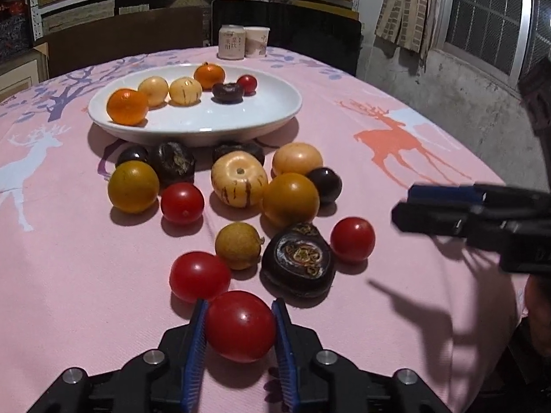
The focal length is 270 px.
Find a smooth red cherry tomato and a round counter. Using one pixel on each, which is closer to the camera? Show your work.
Smooth red cherry tomato: pixel (241, 324), depth ≈ 10.0 cm
Round counter: pixel (23, 293), depth ≈ 13.0 cm
Depths: 10.0 < 13.0
Closer: smooth red cherry tomato
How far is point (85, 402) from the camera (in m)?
0.057
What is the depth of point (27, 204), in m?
0.184
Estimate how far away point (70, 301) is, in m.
0.134
